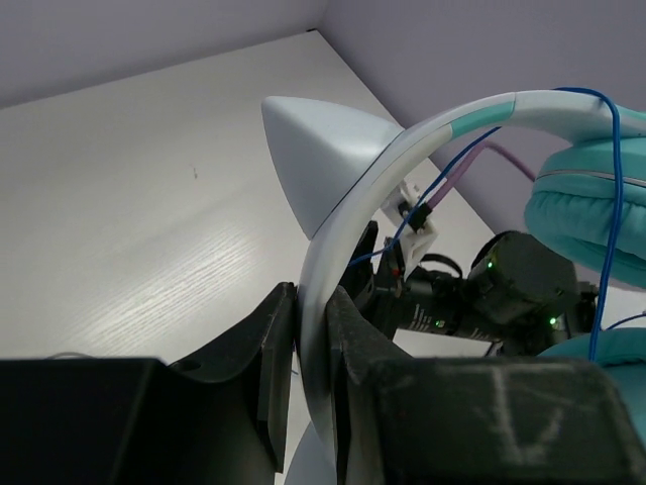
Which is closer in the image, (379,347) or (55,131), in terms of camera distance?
(379,347)

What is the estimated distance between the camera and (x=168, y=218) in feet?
1.740

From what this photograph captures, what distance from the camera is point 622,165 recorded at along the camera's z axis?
0.420 feet

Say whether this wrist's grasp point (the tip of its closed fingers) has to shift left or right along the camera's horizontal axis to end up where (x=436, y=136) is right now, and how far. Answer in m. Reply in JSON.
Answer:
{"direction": "right", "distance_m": 0.041}

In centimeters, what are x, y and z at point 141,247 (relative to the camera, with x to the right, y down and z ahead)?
(-23.4, -0.2, 49.9)

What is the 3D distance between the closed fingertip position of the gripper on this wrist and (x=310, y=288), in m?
0.025

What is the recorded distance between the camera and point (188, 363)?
7.6 cm

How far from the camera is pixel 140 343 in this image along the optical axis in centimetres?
45.3

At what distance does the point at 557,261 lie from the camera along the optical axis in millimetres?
301

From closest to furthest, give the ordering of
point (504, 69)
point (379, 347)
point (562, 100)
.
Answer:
point (379, 347), point (562, 100), point (504, 69)

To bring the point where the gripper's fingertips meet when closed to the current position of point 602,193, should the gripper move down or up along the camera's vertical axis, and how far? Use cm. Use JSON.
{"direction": "up", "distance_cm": 3.5}

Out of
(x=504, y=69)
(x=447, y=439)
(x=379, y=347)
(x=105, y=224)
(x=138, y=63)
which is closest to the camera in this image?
(x=447, y=439)

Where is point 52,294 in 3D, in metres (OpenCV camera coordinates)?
(-0.304, 0.052, 0.435)

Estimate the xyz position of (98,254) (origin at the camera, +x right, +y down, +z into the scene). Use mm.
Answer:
(-274, 7, 473)

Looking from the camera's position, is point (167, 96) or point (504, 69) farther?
point (504, 69)

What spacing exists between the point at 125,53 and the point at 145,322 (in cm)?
39.4

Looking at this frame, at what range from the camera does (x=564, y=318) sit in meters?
0.340

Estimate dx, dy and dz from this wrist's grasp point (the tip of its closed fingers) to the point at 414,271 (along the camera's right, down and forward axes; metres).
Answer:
(0.085, 0.005, 0.207)

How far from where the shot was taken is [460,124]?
0.124 meters

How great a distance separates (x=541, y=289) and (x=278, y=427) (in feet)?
0.842

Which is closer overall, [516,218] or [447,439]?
[447,439]

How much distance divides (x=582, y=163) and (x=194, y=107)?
60.7 cm

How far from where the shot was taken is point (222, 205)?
0.574 m

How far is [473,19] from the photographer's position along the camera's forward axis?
0.661 metres

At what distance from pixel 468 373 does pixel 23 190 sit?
1.895 ft

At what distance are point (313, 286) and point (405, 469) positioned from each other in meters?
0.096

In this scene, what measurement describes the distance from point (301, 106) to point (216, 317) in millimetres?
414
